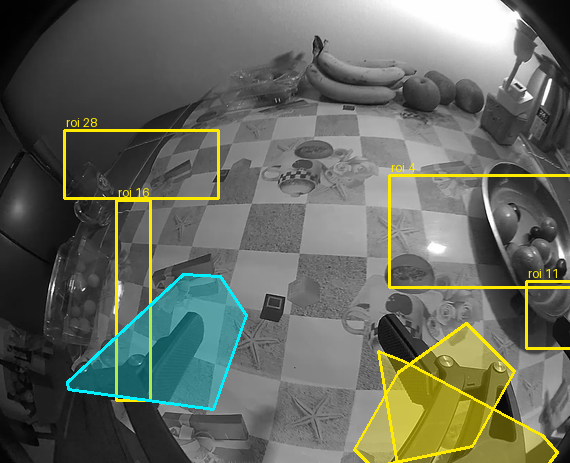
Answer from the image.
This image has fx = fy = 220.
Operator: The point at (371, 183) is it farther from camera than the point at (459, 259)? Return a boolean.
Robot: true
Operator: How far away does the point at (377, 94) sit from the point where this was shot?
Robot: It's about 285 mm away.
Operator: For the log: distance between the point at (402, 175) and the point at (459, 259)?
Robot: My estimate is 120 mm.
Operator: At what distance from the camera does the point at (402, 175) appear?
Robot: Estimated at 231 mm.
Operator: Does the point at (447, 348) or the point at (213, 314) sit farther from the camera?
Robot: It would be the point at (213, 314).
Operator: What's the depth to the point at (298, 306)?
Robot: Approximately 194 mm.
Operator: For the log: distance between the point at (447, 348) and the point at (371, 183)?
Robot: Around 196 mm, point to point.
